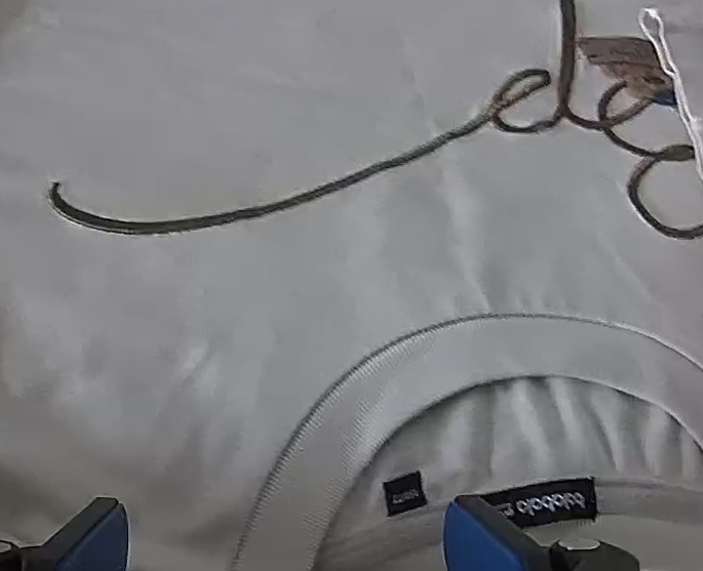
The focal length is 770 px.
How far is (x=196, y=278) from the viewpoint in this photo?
25.0cm

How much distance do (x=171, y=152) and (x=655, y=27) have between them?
0.811 feet

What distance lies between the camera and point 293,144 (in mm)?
291

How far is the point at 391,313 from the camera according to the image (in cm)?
24.3

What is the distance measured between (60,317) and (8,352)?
0.068ft

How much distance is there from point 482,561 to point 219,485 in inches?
4.00

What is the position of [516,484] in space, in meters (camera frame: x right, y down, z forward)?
(0.046, 0.055, 0.205)

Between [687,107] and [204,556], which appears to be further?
[687,107]

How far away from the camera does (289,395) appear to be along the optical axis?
222mm

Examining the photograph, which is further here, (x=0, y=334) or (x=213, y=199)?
(x=213, y=199)

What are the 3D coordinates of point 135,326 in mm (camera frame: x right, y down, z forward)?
(-68, 13, 236)

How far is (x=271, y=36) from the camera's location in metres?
0.333

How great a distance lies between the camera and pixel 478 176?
11.20 inches

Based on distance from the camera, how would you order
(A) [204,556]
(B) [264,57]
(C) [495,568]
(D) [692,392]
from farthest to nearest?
(B) [264,57] > (D) [692,392] > (A) [204,556] > (C) [495,568]

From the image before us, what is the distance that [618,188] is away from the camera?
0.931 feet

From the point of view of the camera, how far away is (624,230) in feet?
0.888

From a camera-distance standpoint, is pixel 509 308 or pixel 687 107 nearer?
pixel 509 308

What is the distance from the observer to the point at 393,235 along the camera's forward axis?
0.866 ft

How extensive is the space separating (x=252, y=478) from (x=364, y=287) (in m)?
0.076

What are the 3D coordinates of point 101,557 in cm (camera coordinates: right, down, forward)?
(-4.1, 4.5, 11.6)

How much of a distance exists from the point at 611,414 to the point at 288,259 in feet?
0.380

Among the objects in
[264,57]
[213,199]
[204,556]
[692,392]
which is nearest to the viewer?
[204,556]

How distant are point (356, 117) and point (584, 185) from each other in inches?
3.68
